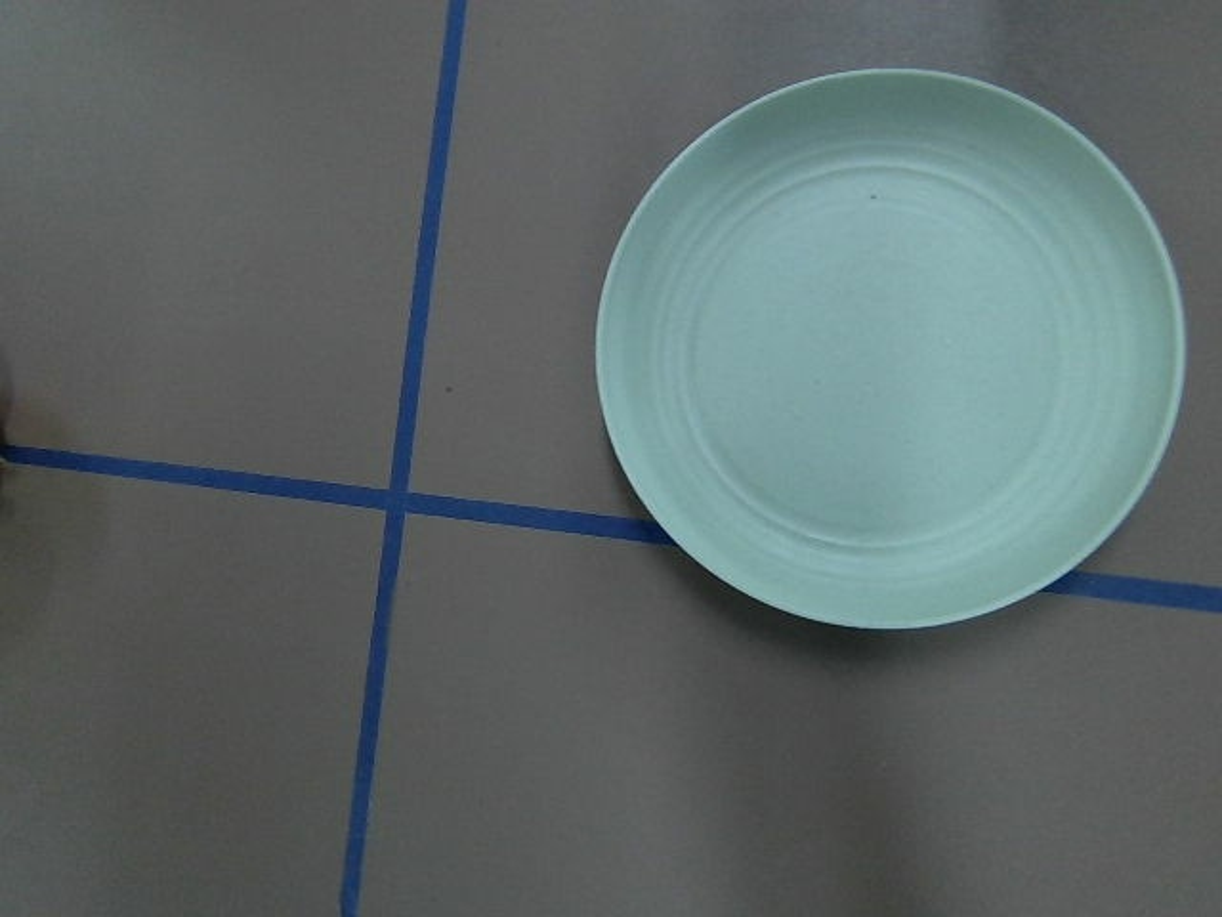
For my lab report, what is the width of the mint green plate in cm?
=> 22.8 centimetres
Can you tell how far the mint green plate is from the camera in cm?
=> 38.2 centimetres
